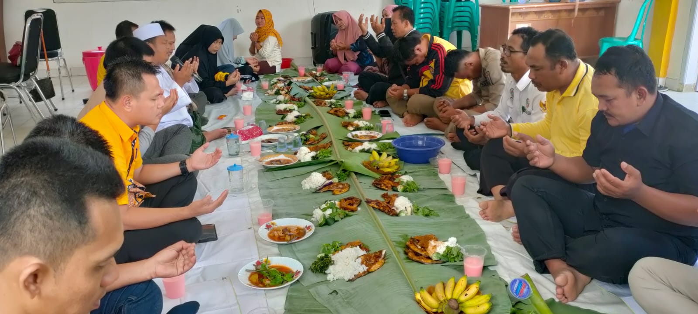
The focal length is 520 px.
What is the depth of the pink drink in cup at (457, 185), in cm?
318.4
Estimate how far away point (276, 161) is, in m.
3.809
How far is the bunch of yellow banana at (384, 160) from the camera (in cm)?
352.3
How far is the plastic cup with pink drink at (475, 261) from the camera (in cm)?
224.6
